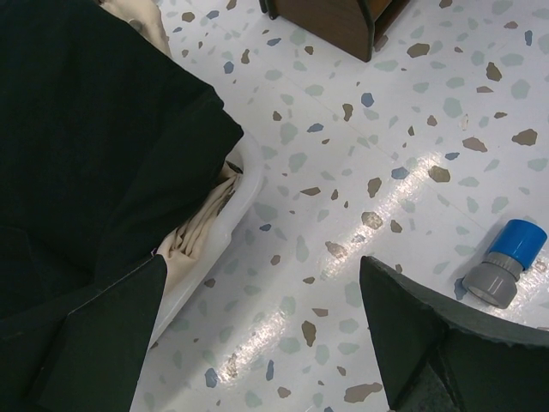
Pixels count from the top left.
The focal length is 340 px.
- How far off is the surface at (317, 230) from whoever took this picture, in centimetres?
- Approx. 30.3cm.
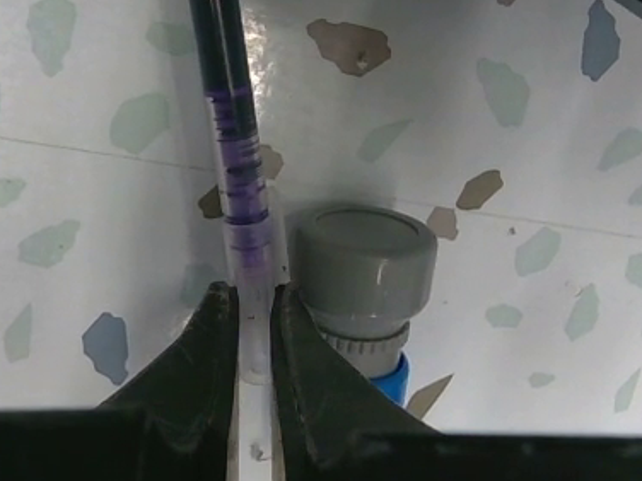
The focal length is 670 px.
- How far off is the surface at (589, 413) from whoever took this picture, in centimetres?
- Approx. 21.5cm.
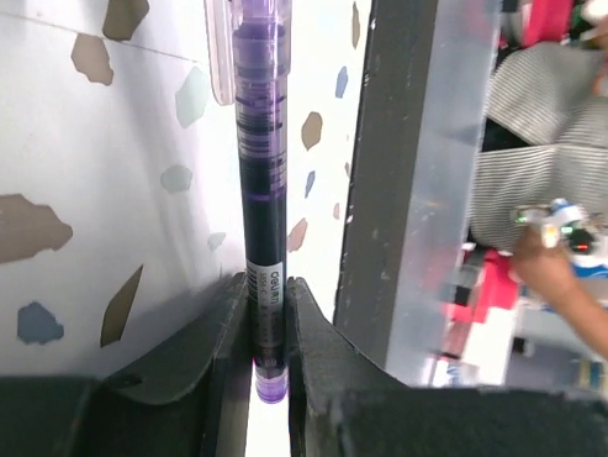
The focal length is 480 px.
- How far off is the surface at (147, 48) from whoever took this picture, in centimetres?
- Approx. 9.8cm.
